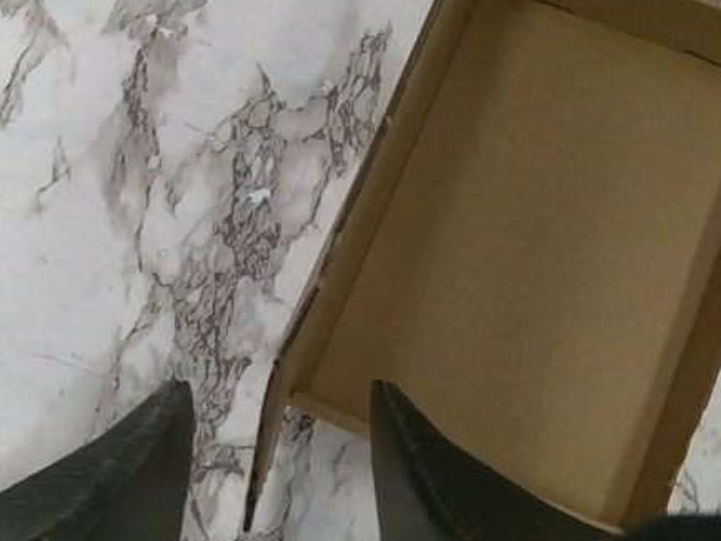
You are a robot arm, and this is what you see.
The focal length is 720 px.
Input: Need depth of the surface at <415, 523> from the camera. Give it in metres. Reply in plain English.
Output: Approximately 0.078 m.
Input: If I'm looking through this camera, how far away is the surface at <365, 270> (metres)? Reply in plain English.
Output: 0.286 m.
Input: Is the surface at <686, 500> nearer to the camera than the surface at <205, 62>, or the other way round? Reply in plain English.
Output: I'd say the surface at <686, 500>.
Input: How far from the camera would you say the surface at <635, 44> is (metres)? Reply in plain English.
Output: I'd estimate 0.310 m.
